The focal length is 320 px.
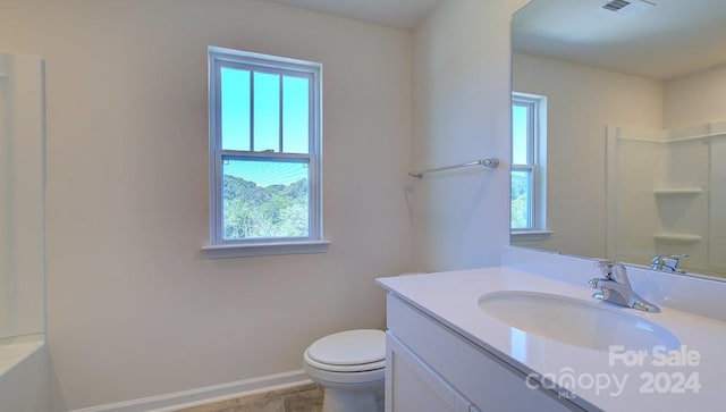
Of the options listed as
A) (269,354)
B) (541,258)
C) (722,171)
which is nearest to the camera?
(722,171)

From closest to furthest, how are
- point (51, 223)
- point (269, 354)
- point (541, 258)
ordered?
1. point (541, 258)
2. point (51, 223)
3. point (269, 354)

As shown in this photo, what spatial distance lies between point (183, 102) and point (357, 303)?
5.03 feet

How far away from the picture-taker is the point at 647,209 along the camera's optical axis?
3.03 feet

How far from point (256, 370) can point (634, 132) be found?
2043mm

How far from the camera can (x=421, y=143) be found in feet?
6.72

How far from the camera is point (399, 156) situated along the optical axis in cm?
215

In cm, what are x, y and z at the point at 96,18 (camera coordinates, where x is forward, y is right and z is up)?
(154, -129, 91)

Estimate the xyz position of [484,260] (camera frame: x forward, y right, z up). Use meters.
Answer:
(1.51, 0.58, -0.26)

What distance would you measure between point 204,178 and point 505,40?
5.32 feet

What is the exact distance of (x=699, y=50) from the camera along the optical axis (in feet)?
2.74

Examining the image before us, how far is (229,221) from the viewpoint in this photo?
5.98ft

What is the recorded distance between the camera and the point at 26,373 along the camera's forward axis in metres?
1.35

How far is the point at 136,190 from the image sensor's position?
1615 mm

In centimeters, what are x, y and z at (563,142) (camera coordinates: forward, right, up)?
(120, 75, 24)

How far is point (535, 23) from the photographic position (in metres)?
1.26

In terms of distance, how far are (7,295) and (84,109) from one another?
2.97ft

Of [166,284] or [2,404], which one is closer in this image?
[2,404]

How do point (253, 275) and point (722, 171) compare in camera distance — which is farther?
point (253, 275)

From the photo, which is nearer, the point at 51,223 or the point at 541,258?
the point at 541,258

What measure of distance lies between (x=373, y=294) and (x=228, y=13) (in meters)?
1.85

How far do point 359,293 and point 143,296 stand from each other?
3.87 feet

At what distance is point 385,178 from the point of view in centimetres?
211
